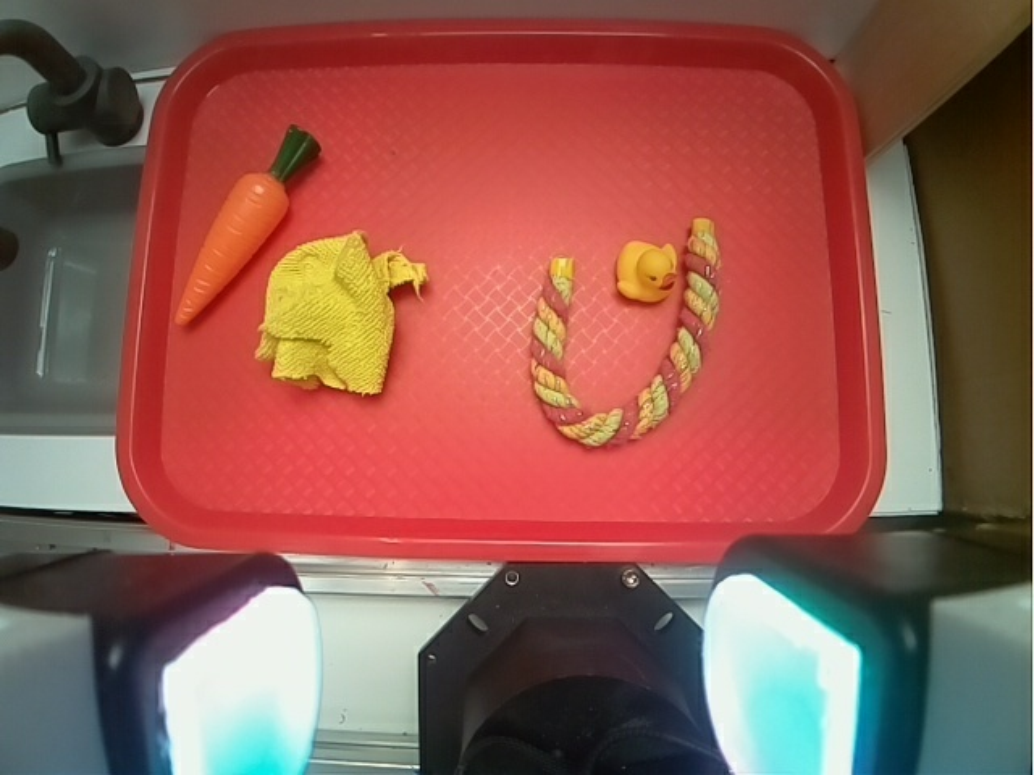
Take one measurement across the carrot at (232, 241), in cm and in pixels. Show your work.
True span ≈ 12.8 cm
Opposite edges: (177, 324), (306, 131)
Span in pixels = √((306 − 177)² + (324 − 131)²) = 232 px
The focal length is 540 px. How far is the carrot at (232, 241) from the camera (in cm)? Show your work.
Depth = focal length × true span / span in pixels = 540 × 12.8 / 232 = 29.8 cm
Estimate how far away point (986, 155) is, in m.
0.256
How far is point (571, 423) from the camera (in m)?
0.283
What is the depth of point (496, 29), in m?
0.293
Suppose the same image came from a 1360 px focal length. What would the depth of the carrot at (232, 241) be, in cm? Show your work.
Depth = focal length × true span / span in pixels = 1360 × 12.8 / 232 = 75.0 cm
